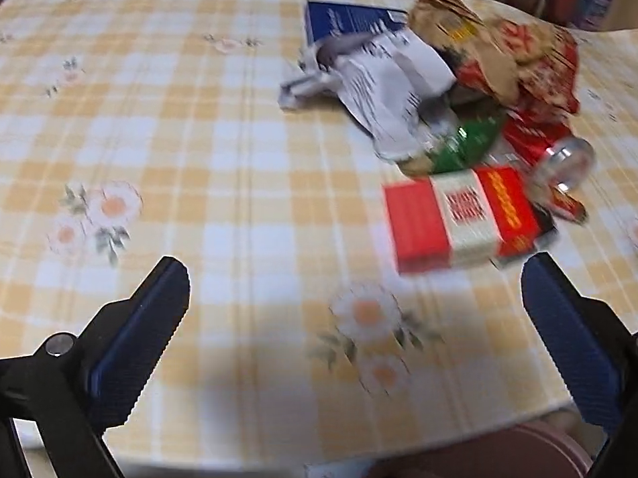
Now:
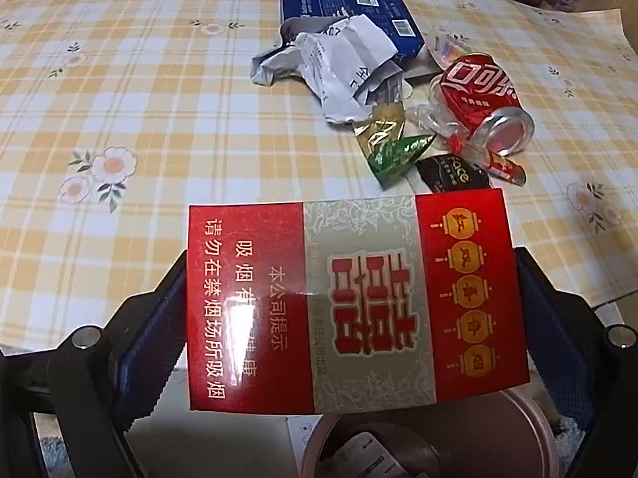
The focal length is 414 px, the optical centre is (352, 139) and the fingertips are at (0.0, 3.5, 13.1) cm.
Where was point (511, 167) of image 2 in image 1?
[572, 204]
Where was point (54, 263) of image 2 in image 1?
[42, 326]
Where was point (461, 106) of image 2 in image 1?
[518, 136]
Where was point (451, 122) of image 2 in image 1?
[508, 155]
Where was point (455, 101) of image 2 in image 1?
[510, 131]
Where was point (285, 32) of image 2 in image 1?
[319, 52]
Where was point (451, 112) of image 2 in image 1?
[507, 143]
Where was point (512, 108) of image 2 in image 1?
[571, 138]
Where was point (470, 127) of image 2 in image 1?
[530, 160]
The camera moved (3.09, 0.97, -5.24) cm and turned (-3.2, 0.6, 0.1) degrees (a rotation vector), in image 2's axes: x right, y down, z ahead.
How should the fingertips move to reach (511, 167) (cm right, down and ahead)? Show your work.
Same point in image 1: (572, 204)
Lens distortion: too large to triangulate
Estimated depth ≈ 35.3 cm
Right of the camera ≈ 14.4 cm
Down from the camera ≈ 2.5 cm
Offset = (right, down, depth) - fingertips = (14.4, 2.5, 35.3) - (0.0, 3.5, 13.1) = (14.4, -1.0, 22.2) cm
If I closed now, would that point be between the fingertips? no
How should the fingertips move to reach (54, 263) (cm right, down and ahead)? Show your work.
Same point in image 1: (42, 326)
Lens distortion: too large to triangulate
Estimated depth ≈ 21.7 cm
Right of the camera ≈ -20.1 cm
Down from the camera ≈ 8.4 cm
Offset = (right, down, depth) - fingertips = (-20.1, 8.4, 21.7) - (0.0, 3.5, 13.1) = (-20.1, 4.9, 8.6) cm
If I closed now, would that point be between the fingertips? no
